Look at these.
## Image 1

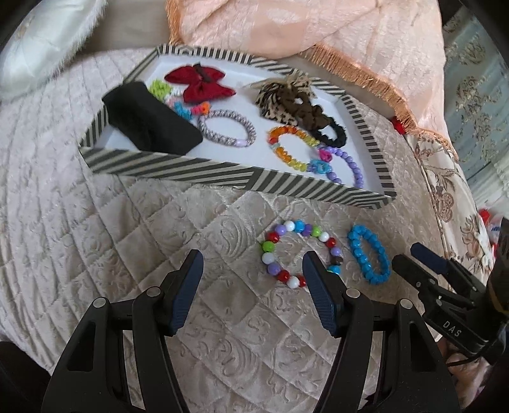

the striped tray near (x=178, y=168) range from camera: 140 millimetres
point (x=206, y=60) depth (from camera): 239 millimetres
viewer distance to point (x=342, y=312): 67 millimetres
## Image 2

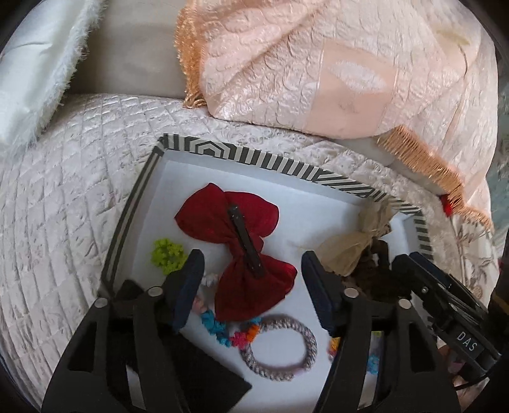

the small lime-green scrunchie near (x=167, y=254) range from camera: 131 millimetres
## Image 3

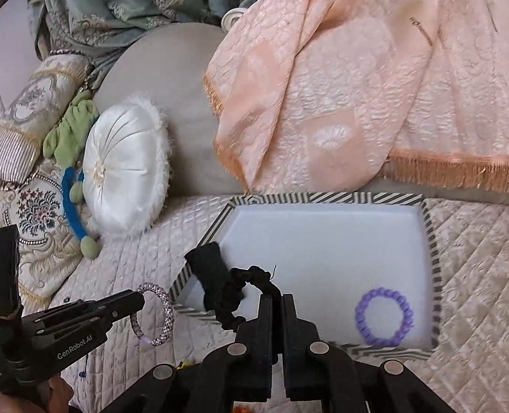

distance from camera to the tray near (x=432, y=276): 204 millimetres
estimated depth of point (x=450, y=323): 165 millimetres
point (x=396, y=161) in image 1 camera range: 313 millimetres
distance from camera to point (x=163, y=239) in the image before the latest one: 133 millimetres
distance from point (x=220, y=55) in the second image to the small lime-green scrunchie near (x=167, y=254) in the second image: 213 millimetres
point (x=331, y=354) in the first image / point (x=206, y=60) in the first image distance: 403 millimetres
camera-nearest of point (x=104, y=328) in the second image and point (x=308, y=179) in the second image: point (x=104, y=328) in the second image
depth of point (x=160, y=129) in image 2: 205 millimetres
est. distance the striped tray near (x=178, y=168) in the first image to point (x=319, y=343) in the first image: 182 millimetres
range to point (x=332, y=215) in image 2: 194 millimetres
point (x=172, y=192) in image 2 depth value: 163 millimetres
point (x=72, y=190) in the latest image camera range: 611 millimetres
